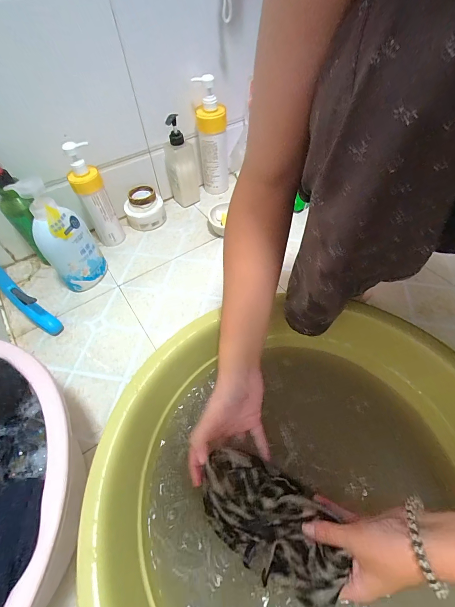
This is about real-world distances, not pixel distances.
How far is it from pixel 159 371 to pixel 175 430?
0.09 m

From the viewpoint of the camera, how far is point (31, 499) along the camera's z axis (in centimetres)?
29.7

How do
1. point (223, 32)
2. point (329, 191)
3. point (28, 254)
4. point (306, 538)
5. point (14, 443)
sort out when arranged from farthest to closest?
1. point (28, 254)
2. point (223, 32)
3. point (14, 443)
4. point (306, 538)
5. point (329, 191)

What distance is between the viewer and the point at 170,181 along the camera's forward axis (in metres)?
0.85

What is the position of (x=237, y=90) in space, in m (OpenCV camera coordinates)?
(0.029, -0.597, 0.801)

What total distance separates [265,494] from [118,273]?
0.56 metres

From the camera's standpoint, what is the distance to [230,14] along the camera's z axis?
64.4 centimetres

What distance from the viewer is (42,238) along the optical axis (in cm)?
54.8

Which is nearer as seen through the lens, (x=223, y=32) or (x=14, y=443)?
(x=14, y=443)

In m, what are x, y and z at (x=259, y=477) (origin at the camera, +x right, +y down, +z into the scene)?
(0.035, 0.194, 0.319)

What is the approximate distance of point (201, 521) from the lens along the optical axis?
1.080 ft

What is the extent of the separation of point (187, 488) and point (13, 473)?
190 mm

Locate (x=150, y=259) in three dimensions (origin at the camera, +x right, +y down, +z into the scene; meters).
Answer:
(-0.191, -0.110, 0.708)

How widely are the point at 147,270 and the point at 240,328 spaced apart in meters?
0.43

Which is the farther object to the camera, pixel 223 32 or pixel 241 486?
pixel 223 32

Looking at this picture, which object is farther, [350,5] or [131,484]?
[131,484]

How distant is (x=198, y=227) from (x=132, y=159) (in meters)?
0.24

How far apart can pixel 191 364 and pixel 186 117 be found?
2.589 feet

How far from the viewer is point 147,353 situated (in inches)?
21.78

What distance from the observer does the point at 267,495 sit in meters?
0.31

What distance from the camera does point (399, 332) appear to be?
0.38m

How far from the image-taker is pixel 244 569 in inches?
11.95

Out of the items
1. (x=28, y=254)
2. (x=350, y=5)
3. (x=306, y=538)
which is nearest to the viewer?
(x=350, y=5)
